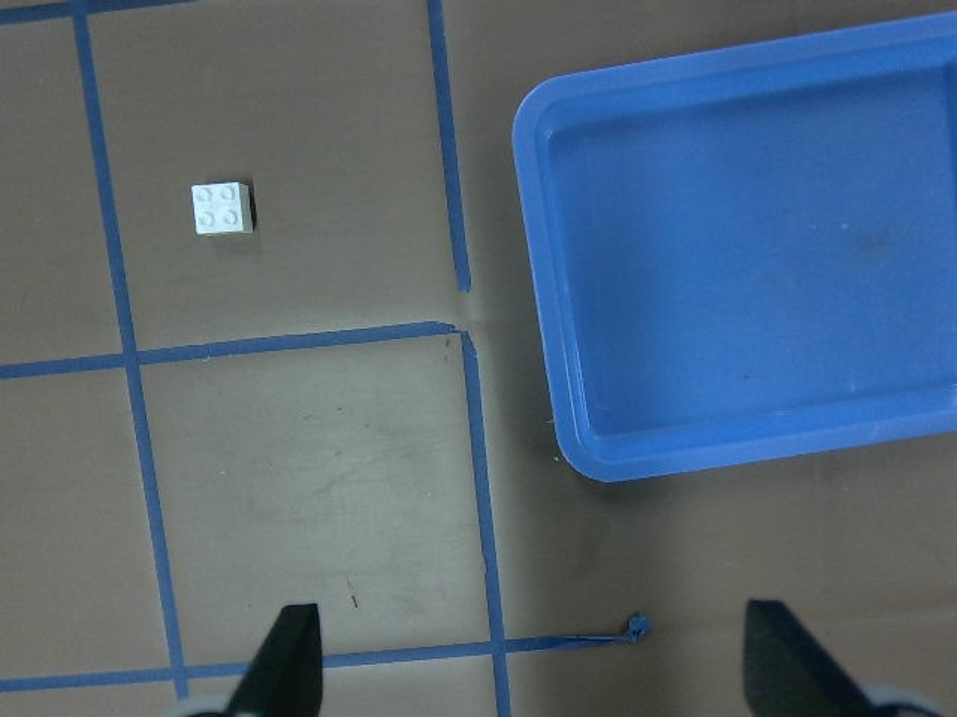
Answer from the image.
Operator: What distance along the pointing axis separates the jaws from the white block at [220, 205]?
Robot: 0.327 m
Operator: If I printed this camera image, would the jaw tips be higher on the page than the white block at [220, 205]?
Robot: no
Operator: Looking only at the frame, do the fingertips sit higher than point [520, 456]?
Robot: no
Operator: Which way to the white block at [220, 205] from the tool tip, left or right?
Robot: left
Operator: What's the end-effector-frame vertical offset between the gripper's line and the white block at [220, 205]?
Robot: up by 0.130 m
